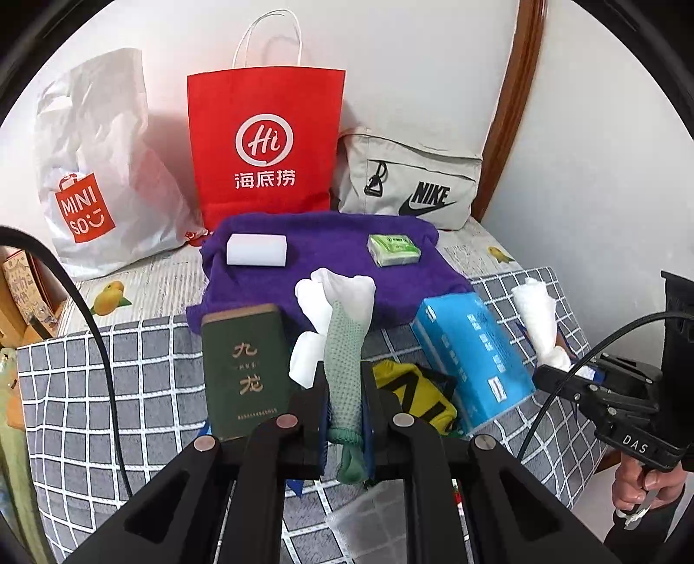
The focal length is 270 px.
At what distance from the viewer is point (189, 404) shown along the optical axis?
219 millimetres

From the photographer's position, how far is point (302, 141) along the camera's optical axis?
34.1 centimetres

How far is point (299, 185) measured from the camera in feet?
1.30

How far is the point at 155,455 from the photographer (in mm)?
175

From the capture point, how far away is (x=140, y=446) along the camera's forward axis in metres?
0.18

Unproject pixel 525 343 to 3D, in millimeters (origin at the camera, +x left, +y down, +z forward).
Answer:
(-289, 66, 345)

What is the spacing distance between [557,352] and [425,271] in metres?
0.28

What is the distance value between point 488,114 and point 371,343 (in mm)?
706

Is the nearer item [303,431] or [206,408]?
[303,431]

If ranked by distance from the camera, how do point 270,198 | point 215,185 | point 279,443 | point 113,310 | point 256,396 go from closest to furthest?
point 279,443 < point 256,396 < point 113,310 < point 215,185 < point 270,198

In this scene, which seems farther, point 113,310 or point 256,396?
point 113,310

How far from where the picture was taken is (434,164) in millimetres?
444

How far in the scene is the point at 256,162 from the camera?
0.35m

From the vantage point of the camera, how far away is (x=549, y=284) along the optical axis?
434mm

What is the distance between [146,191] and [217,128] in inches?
5.19

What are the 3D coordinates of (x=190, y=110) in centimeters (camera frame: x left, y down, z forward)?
(21.1, -26.5, 25.3)

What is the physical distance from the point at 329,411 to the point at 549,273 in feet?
1.91

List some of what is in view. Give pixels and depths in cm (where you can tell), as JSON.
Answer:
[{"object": "white glove", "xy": [343, 300]}, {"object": "sponge", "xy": [257, 250], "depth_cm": 33.5}, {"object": "purple towel", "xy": [330, 243], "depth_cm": 41.8}]
